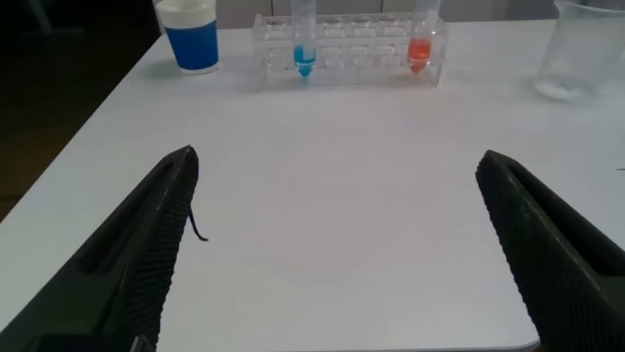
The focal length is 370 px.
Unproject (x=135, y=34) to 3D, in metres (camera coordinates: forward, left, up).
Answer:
(2.821, 1.392, 1.109)

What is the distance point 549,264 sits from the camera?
3.07 inches

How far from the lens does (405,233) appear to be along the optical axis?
0.294 m

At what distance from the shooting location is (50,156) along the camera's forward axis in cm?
167.3

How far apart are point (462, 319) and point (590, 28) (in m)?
0.365

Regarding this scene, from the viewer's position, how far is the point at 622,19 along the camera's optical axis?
1.281 feet

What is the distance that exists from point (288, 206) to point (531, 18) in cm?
132.0

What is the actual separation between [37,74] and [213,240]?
2785mm

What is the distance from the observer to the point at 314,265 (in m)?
0.272

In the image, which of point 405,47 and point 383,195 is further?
point 405,47

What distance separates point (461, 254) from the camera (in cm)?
27.7

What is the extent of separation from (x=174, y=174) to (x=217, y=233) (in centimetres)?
21.4

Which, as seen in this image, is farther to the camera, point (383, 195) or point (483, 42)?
point (483, 42)

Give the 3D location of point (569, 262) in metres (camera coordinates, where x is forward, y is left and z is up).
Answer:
(0.072, -0.050, -0.017)

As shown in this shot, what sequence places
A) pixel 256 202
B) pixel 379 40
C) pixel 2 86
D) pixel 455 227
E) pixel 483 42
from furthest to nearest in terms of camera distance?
pixel 2 86 > pixel 483 42 > pixel 379 40 > pixel 256 202 > pixel 455 227

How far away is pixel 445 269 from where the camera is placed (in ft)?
0.877

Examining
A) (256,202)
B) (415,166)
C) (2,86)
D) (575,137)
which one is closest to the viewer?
(256,202)

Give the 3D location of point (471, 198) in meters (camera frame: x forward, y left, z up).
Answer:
(0.323, -0.138, -0.019)

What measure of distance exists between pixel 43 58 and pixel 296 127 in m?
2.959

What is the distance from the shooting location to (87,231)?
0.984 ft

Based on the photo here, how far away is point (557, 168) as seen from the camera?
13.90 inches

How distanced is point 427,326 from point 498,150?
0.719 feet

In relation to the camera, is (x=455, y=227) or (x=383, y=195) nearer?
(x=455, y=227)
